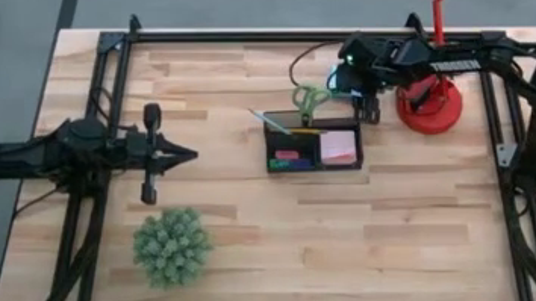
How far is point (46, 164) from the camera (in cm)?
84.2
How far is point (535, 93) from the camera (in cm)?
70.7
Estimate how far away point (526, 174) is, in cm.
90.8
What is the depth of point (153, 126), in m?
0.910
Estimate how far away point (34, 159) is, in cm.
84.4
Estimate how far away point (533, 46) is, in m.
0.735
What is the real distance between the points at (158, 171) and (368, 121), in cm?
44.3
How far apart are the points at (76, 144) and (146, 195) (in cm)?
15.0
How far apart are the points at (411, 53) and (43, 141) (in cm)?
67.5
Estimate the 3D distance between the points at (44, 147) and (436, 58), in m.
0.702
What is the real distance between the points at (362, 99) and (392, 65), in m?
0.192
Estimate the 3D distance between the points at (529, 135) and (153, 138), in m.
0.679
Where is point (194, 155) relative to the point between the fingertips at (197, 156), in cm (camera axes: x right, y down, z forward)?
-0.4, -0.4, -0.7
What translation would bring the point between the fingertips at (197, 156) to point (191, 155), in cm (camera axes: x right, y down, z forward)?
-1.0, -0.4, -0.9
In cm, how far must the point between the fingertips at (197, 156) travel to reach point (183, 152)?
2.8
